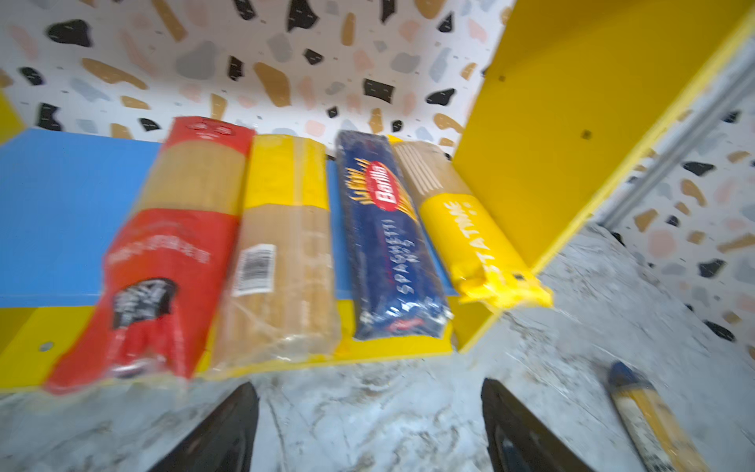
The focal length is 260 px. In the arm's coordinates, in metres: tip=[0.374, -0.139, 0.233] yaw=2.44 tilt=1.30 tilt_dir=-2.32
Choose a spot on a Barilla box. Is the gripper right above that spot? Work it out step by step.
Barilla box: pixel (388, 245)
Spot straight below the gripper: below the image
Offset right in the image ~ 0.020 m
Offset up in the image ~ 0.114 m
Image right, in the arm's axes = (cos(yaw), sin(yaw)) = (cos(2.44), sin(2.44)) = (-0.764, 0.645)
Image up, in the arm's axes = (-sin(yaw), cos(yaw)) = (-0.645, -0.764)
Move = offset right * image right + offset up * image up = 0.020 * (-0.764, 0.645) + 0.114 * (-0.645, -0.764) = (-0.089, -0.074) m
Target = tip + move = (0.374, -0.139) + (-0.089, -0.074) = (0.285, -0.213) m
Length of the move = sqrt((-0.089)**2 + (-0.074)**2) = 0.116 m
Lined up (within 0.02 m)? 0.116 >= 0.02, so no
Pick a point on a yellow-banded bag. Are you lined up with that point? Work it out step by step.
Yellow-banded bag: pixel (286, 319)
Spot straight below the gripper: below the image
Offset right in the image ~ -0.043 m
Offset up in the image ~ 0.055 m
Image right, in the arm's axes = (cos(yaw), sin(yaw)) = (cos(2.44), sin(2.44)) = (-0.764, 0.645)
Image up, in the arm's axes = (-sin(yaw), cos(yaw)) = (-0.645, -0.764)
Move = offset right * image right + offset up * image up = -0.043 * (-0.764, 0.645) + 0.055 * (-0.645, -0.764) = (-0.003, -0.070) m
Target = tip + move = (0.374, -0.139) + (-0.003, -0.070) = (0.371, -0.209) m
Length of the move = sqrt((-0.003)**2 + (-0.070)**2) = 0.070 m
Lined up (within 0.02 m)? 0.070 >= 0.02, so no
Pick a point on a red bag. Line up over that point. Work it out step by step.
Red bag: pixel (163, 266)
Spot straight below the gripper: below the image
Offset right in the image ~ -0.117 m
Offset up in the image ~ 0.073 m
Image right, in the arm's axes = (cos(yaw), sin(yaw)) = (cos(2.44), sin(2.44)) = (-0.764, 0.645)
Image up, in the arm's axes = (-sin(yaw), cos(yaw)) = (-0.645, -0.764)
Move = offset right * image right + offset up * image up = -0.117 * (-0.764, 0.645) + 0.073 * (-0.645, -0.764) = (0.042, -0.131) m
Target = tip + move = (0.374, -0.139) + (0.042, -0.131) = (0.416, -0.270) m
Length of the move = sqrt(0.042**2 + (-0.131)**2) = 0.138 m
Lined up before the move (within 0.02 m)? 0.138 >= 0.02, so no
